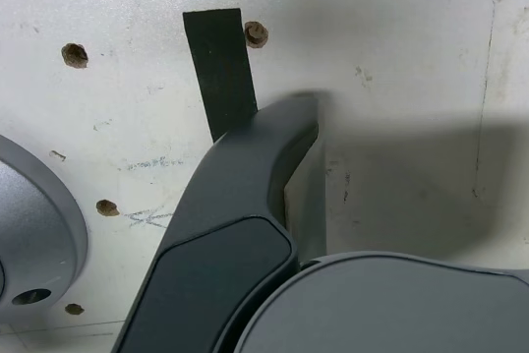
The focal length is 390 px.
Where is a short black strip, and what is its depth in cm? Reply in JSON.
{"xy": [220, 68], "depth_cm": 14.0}
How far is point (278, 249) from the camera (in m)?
0.07
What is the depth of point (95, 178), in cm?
15.8
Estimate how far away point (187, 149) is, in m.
0.16
